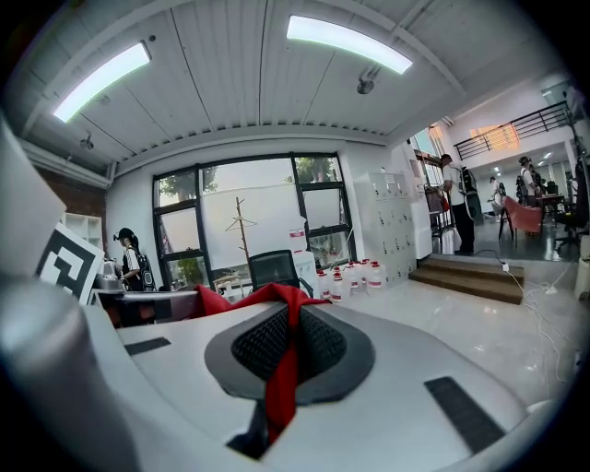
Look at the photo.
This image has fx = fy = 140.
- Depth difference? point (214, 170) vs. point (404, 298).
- approximately 0.52 metres
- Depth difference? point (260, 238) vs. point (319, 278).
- approximately 0.31 metres
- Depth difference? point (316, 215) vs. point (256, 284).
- approximately 1.08 metres
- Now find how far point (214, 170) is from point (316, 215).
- approximately 1.96 metres
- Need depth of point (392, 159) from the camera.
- approximately 2.49 metres
